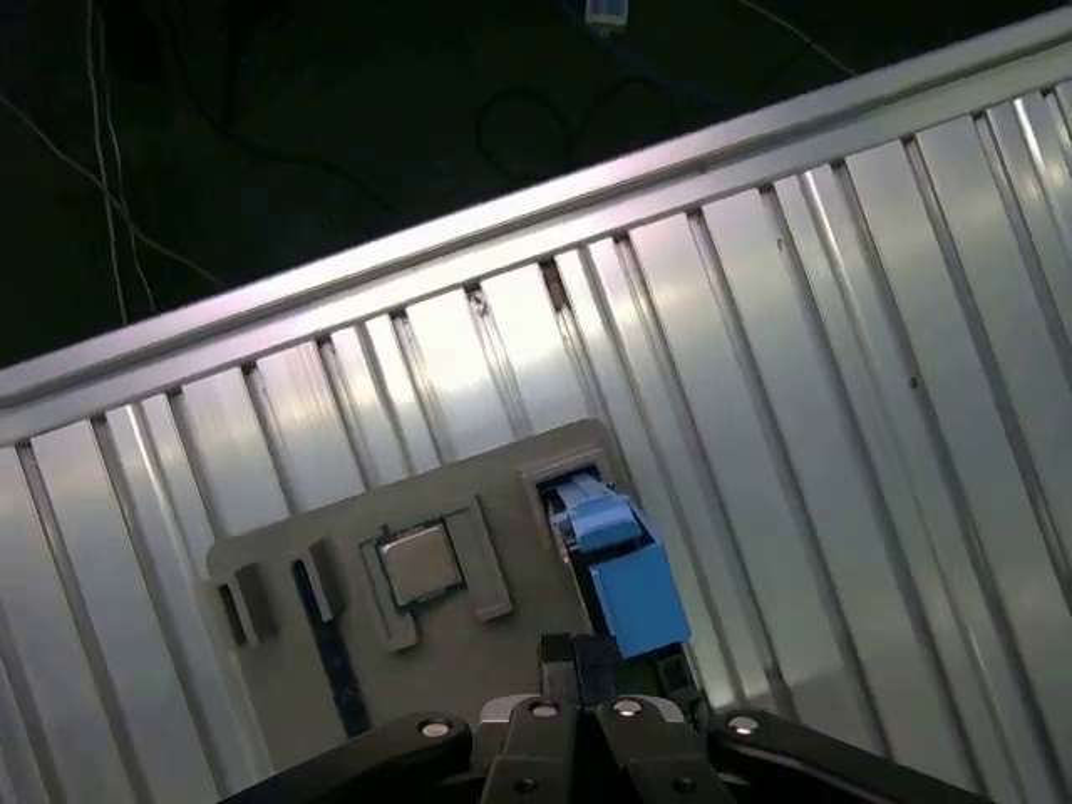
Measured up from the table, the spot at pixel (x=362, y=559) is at 2cm.
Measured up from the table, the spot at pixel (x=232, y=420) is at 0cm.
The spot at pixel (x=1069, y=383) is 0cm above the table.
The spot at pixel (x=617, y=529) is 16cm above the table.
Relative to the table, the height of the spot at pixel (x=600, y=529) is 16cm.
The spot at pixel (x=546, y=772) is 24cm above the table.
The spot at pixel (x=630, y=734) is 23cm above the table.
